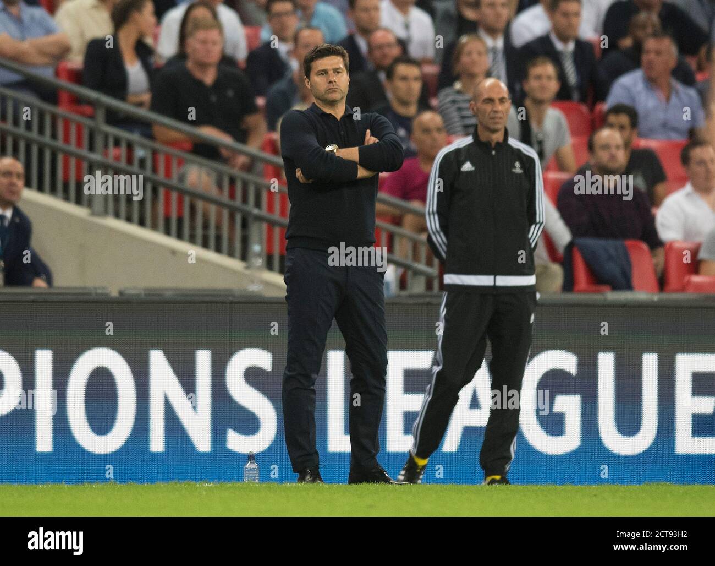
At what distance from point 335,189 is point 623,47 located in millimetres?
7341

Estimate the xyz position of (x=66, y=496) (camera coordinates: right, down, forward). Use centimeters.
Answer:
(-132, 97, 575)

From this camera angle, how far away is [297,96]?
11.2 metres

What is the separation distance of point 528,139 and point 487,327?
178 inches

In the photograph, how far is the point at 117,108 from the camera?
10039 millimetres

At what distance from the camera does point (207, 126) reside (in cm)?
1076

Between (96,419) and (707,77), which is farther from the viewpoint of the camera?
(707,77)

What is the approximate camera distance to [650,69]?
471 inches

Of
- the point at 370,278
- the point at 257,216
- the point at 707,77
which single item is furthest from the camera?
the point at 707,77

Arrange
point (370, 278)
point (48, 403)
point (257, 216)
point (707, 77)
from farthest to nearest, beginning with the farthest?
point (707, 77) → point (257, 216) → point (48, 403) → point (370, 278)

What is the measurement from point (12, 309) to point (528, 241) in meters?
2.99

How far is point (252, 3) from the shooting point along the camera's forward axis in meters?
12.8

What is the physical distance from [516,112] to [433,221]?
14.2ft

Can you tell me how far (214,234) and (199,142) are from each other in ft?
3.42

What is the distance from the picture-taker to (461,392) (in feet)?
24.6

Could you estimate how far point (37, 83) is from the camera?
34.9 ft

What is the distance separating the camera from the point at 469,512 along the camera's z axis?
5129 millimetres

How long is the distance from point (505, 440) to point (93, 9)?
21.2ft

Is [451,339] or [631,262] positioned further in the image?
[631,262]

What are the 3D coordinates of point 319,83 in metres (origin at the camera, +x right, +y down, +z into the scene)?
(-0.18, -0.95, 6.04)

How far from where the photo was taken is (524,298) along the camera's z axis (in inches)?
261

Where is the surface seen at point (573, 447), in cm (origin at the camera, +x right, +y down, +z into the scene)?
(127, 97, 745)

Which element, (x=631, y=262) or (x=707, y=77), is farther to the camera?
(x=707, y=77)
